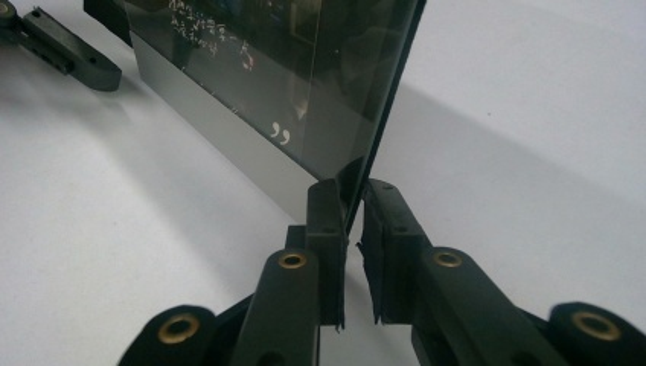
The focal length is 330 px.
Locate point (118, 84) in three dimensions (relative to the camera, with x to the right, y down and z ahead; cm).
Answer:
(-10.7, -5.2, 17.2)

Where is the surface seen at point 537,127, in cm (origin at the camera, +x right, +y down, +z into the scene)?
(10.6, -2.8, 16.1)

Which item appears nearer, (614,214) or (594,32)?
(614,214)

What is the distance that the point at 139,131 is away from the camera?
0.539 ft

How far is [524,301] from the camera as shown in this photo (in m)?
0.113

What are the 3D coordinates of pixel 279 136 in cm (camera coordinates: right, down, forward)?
(-1.3, -1.4, 9.9)

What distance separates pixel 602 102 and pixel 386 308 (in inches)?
6.87

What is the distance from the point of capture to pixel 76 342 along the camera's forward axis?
0.354ft

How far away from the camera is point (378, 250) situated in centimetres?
8.1

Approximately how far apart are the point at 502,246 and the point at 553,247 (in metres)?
0.019

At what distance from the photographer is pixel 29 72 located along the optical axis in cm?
19.7

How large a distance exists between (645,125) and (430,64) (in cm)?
10.8

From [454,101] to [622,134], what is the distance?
78 mm

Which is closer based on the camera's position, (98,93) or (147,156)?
(147,156)

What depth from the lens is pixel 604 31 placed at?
20.9 centimetres

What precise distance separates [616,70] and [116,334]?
271 mm

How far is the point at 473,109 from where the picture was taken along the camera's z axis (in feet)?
0.555

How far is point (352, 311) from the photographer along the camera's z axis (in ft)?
0.369

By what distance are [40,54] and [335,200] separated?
16.3cm

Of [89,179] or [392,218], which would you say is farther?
[89,179]

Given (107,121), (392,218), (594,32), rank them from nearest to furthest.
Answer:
(392,218), (107,121), (594,32)

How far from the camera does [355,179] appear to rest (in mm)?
84

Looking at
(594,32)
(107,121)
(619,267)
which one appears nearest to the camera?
(619,267)
